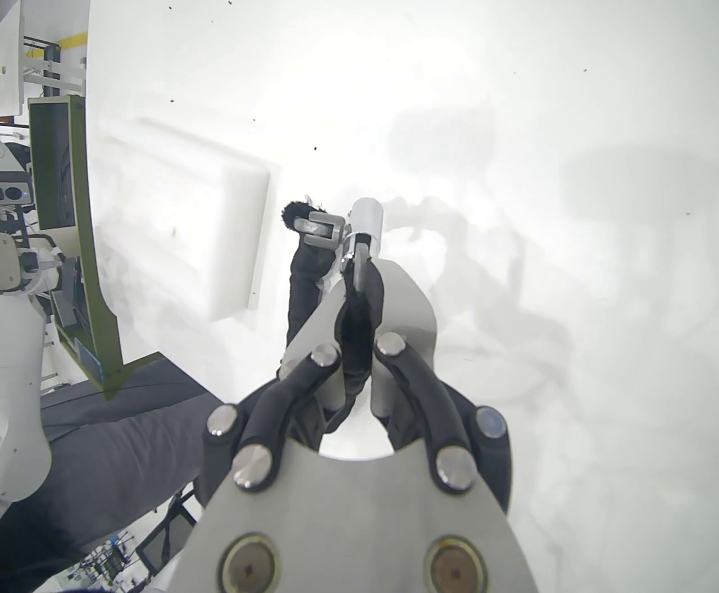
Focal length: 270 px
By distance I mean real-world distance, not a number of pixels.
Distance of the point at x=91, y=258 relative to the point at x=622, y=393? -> 83.5 cm
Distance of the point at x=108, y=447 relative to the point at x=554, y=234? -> 88.4 cm
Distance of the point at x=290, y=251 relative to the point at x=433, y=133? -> 15.9 cm
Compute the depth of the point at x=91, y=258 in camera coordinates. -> It's roughly 53.8 cm from the lens.
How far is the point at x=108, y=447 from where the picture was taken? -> I'd say 55.6 cm.
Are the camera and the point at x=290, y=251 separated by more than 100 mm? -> yes
